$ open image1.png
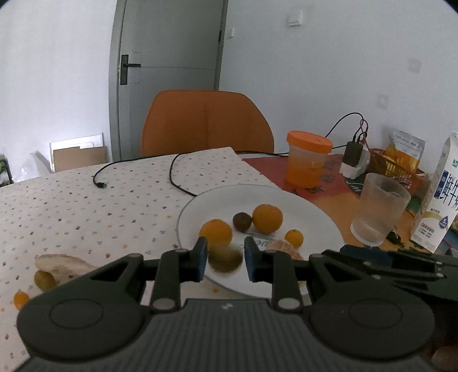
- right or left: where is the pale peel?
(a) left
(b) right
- a
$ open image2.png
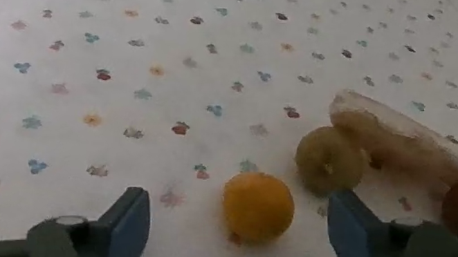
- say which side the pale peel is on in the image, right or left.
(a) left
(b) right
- b
